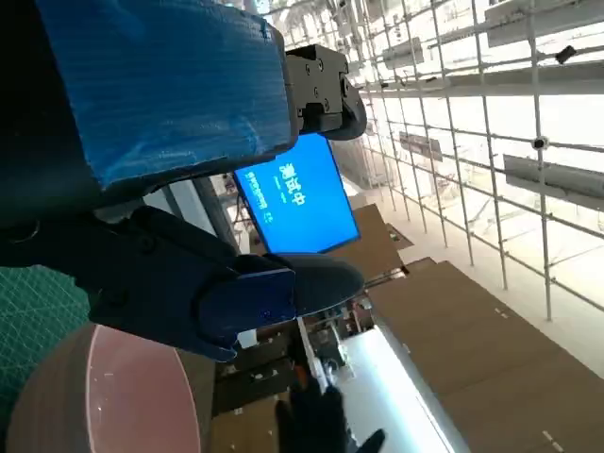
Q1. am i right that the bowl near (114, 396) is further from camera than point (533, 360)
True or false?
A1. false

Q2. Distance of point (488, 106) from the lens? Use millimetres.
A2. approximately 3324 millimetres

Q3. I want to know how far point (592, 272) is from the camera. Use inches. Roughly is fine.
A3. approximately 113 inches

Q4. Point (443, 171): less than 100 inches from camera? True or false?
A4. false

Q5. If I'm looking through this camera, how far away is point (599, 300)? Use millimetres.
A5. approximately 2852 millimetres

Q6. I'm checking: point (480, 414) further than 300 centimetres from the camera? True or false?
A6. false

